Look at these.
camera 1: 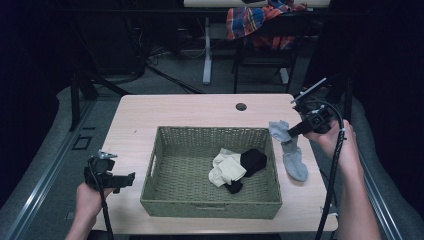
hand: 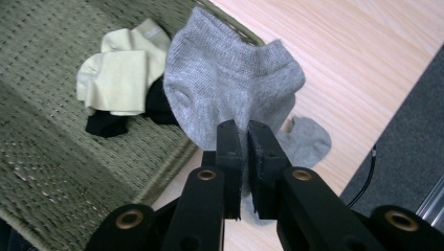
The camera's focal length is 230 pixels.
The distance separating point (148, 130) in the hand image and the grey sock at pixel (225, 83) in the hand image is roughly 24 cm.
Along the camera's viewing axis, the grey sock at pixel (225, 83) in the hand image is 10 cm out.
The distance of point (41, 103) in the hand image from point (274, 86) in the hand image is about 35 cm.
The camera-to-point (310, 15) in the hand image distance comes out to 33 cm.
